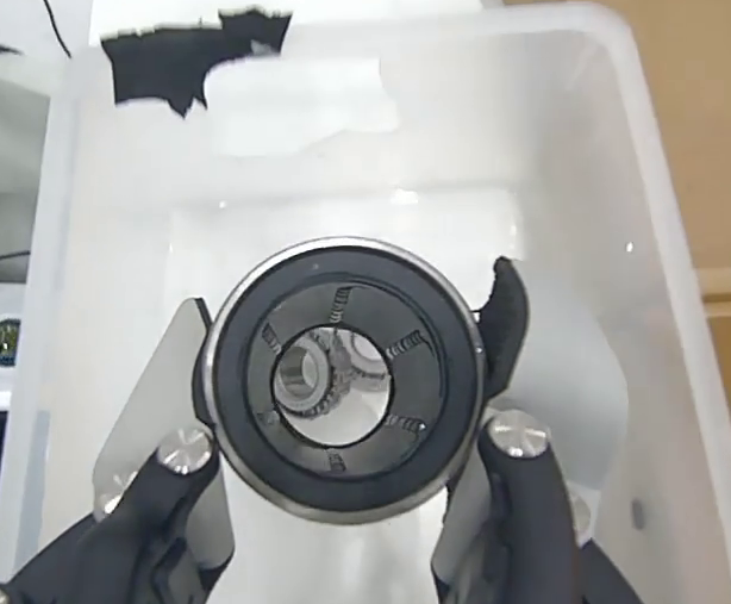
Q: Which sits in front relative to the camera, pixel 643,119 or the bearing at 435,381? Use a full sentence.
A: In the comparison between pixel 643,119 and the bearing at 435,381, the closer to the camera is the bearing at 435,381.
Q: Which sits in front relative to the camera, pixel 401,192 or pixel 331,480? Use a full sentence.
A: In the comparison between pixel 401,192 and pixel 331,480, the closer to the camera is pixel 331,480.
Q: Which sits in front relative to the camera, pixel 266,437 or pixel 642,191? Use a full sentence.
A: In the comparison between pixel 266,437 and pixel 642,191, the closer to the camera is pixel 266,437.
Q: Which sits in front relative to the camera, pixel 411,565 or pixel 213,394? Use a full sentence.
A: In the comparison between pixel 411,565 and pixel 213,394, the closer to the camera is pixel 213,394.
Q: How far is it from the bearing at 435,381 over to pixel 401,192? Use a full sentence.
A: Measured point to point, the bearing at 435,381 and pixel 401,192 are 188 mm apart.
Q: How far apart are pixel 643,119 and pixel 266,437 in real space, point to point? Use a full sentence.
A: Pixel 266,437 lies at a distance from pixel 643,119 of about 155 mm.
